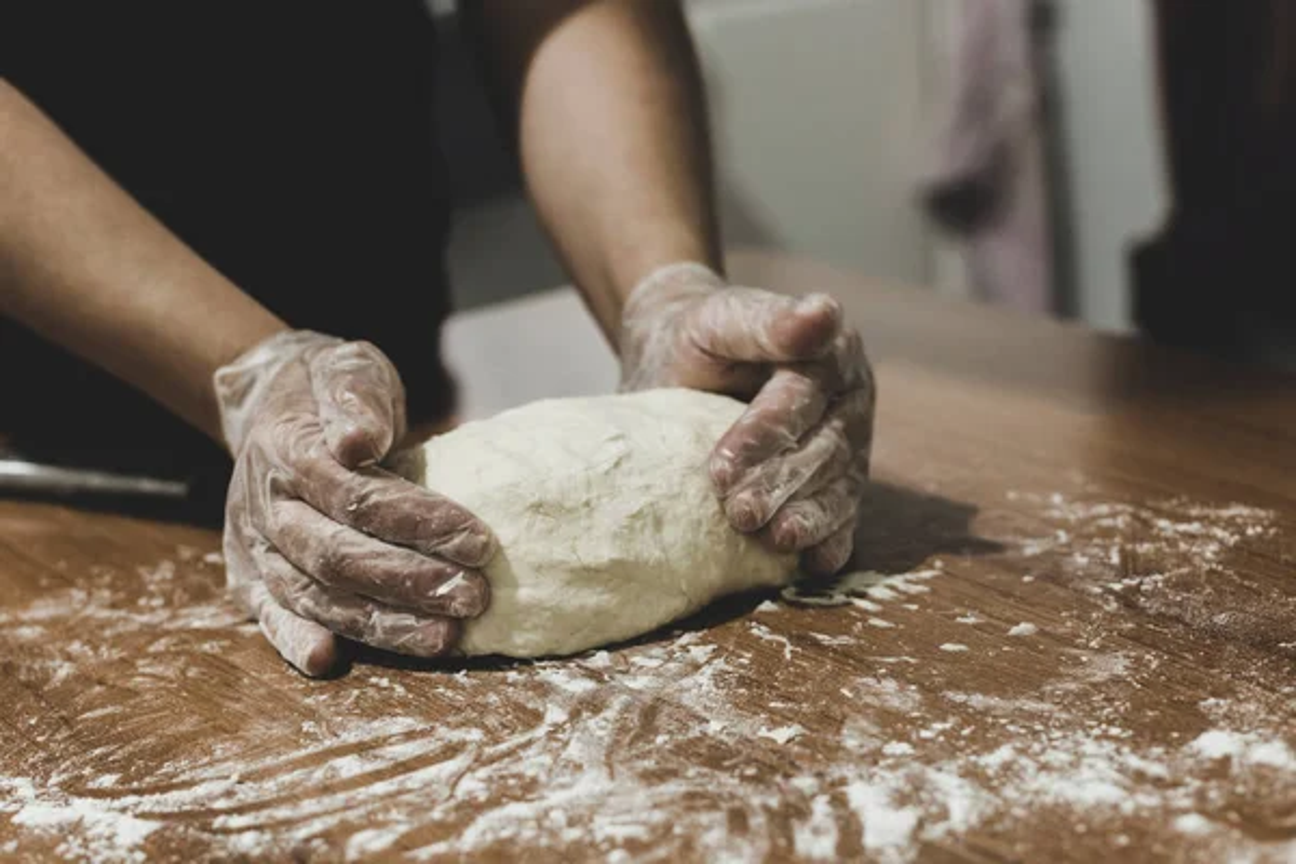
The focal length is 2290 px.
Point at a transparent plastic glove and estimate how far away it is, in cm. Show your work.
Location: (338, 508)
Endpoints: (264, 344), (402, 651)
Apparent size = √((402 - 264)² + (651 - 344)²) = 337 px
True size ≈ 16.4 cm
Distance = focal length · true size / apparent size = 2290 · 16.4 / 337 = 111.4 cm
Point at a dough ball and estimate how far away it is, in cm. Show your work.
Location: (595, 519)
Endpoints: (396, 467), (793, 558)
Apparent size = √((793 - 396)² + (558 - 467)²) = 407 px
True size ≈ 20.4 cm
Distance = focal length · true size / apparent size = 2290 · 20.4 / 407 = 114.8 cm
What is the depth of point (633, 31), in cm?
143.7
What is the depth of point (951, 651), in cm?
111.1
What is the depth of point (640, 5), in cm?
144.5
